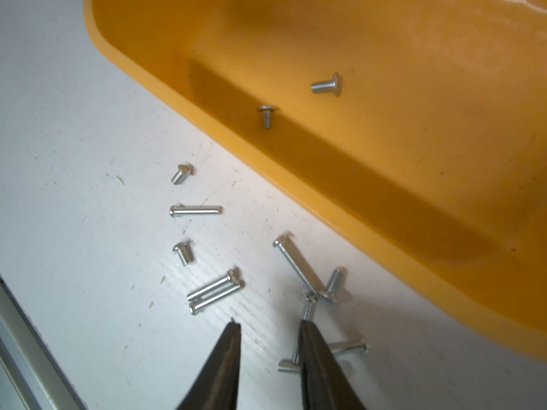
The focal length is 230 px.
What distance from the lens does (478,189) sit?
0.377ft

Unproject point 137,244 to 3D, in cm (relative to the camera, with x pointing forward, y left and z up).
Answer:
(15.2, 9.2, -2.5)

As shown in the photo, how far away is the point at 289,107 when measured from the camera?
0.142 m

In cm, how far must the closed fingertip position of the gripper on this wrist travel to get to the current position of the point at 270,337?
3.4

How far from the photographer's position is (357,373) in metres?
0.115

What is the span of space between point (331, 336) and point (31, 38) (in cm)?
35.6

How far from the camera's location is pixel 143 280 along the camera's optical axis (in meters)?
0.147

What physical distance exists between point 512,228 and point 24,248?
0.312 meters

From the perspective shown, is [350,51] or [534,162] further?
[350,51]

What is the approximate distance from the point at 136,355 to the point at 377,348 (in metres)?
0.140

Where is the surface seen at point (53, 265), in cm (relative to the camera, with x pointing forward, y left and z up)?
(16.4, 16.4, -4.2)

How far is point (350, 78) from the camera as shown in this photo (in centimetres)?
13.7

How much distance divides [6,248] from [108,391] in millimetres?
141

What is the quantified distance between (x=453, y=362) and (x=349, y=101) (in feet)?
0.431

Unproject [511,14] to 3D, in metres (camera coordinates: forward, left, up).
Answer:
(0.125, -0.125, 0.094)

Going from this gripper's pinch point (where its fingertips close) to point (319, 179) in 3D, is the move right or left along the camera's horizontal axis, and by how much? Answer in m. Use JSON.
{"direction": "right", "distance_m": 0.029}

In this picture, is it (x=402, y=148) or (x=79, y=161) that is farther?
(x=79, y=161)

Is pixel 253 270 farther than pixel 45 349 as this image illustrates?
No

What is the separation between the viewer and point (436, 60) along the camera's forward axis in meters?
0.129

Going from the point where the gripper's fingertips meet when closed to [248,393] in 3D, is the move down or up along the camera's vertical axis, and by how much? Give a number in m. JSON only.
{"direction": "down", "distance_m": 0.044}

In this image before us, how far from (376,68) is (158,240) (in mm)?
167

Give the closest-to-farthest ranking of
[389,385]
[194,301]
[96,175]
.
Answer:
1. [389,385]
2. [194,301]
3. [96,175]

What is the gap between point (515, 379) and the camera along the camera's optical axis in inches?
4.06

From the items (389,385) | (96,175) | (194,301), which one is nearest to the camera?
(389,385)

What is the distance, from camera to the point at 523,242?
107mm

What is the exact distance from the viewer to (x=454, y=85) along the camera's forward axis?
0.125 meters

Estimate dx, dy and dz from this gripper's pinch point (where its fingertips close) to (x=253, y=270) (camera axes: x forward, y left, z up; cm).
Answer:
(3.8, 0.9, 1.5)
